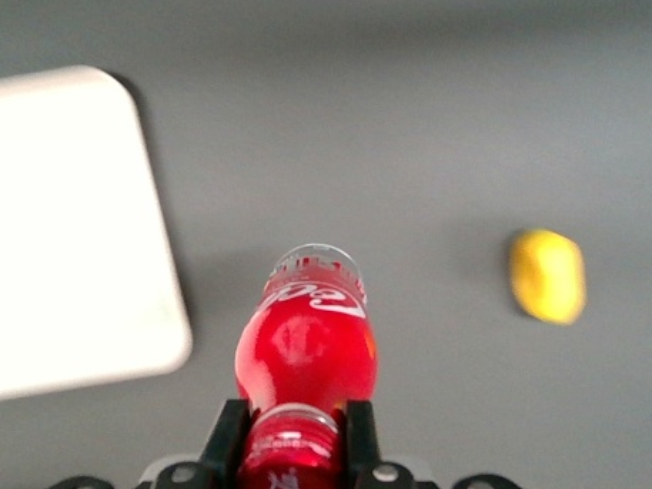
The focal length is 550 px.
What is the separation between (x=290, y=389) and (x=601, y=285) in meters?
0.441

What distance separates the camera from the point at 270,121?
1.499 feet

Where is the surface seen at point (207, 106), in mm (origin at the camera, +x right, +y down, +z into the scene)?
(-98, -114, 452)

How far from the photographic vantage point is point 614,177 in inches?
18.81

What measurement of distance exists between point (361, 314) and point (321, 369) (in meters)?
0.039

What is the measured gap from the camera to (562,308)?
459mm

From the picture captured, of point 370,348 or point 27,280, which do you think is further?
point 27,280

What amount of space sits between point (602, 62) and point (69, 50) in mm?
437

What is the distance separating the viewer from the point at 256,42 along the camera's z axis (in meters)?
0.441

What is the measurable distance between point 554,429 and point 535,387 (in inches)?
2.06

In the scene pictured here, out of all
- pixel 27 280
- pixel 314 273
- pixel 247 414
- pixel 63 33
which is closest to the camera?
pixel 247 414

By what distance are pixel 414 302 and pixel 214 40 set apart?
11.09 inches

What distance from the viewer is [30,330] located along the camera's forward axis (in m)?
0.490

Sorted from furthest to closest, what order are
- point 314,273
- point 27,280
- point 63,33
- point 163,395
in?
1. point 163,395
2. point 27,280
3. point 63,33
4. point 314,273

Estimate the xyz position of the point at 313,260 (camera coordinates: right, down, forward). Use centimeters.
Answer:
(-0.5, 0.6, 22.7)

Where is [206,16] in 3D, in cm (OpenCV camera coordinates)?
(-9.5, -18.2, 43.6)

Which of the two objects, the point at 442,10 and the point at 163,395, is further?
the point at 163,395

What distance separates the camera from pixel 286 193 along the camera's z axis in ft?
1.547

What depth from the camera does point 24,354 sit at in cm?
49.5

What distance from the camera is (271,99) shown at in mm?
452

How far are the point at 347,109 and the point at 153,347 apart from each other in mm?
272

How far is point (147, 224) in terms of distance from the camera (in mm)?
471

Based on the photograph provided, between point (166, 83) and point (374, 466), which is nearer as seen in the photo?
point (374, 466)
